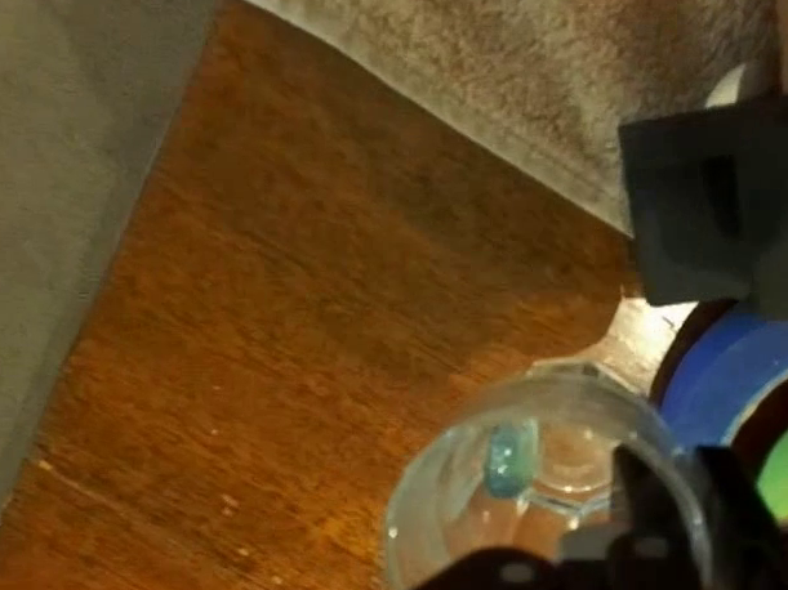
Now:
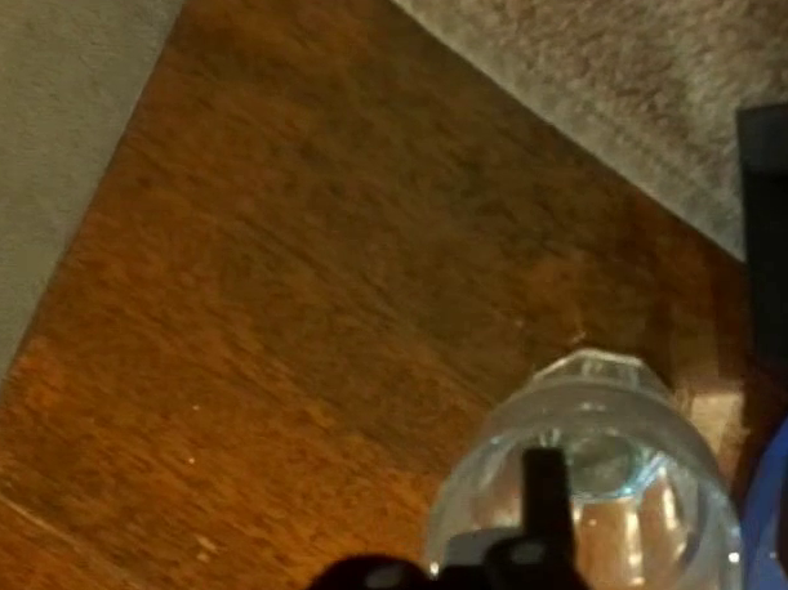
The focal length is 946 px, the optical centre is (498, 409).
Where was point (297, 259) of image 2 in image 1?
[291, 262]
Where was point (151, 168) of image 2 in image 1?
[172, 198]
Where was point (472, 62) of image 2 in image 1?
[417, 102]
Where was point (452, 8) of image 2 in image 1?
[399, 63]
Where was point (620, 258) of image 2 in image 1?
[543, 244]
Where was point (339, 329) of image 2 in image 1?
[328, 315]
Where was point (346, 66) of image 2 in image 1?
[321, 110]
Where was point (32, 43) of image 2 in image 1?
[8, 94]
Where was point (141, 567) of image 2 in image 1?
[176, 525]
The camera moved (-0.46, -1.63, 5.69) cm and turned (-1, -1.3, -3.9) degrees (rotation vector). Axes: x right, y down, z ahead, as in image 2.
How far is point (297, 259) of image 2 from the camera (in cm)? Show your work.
In image 1: (291, 262)
Lens distortion: small
Corrected for the turn = (291, 262) rotated by (1, 1.3, 3.9) degrees = (324, 233)
Parallax in x = 324 - 297 = 27 px
Pixels from centre = 324 - 498 = -174 px
Depth = (focal length × move right - pixels from centre × move ahead) / parallax = (946 × (-0.46) - (-174) × 5.69) / 27 = (-435.16 - (-990.06)) / 27 = 554.9 / 27 = 20.6 cm
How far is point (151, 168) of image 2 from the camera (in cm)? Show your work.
In image 1: (172, 198)
Lens distortion: small
Corrected for the turn = (172, 198) rotated by (1, 1.3, 3.9) degrees = (210, 161)
Parallax in x = 210 - 151 = 59 px
Pixels from centre = 210 - 498 = -288 px
Depth = (focal length × move right - pixels from centre × move ahead) / parallax = (946 × (-0.46) - (-288) × 5.69) / 59 = (-435.16 - (-1638.72)) / 59 = 1203.56 / 59 = 20.4 cm
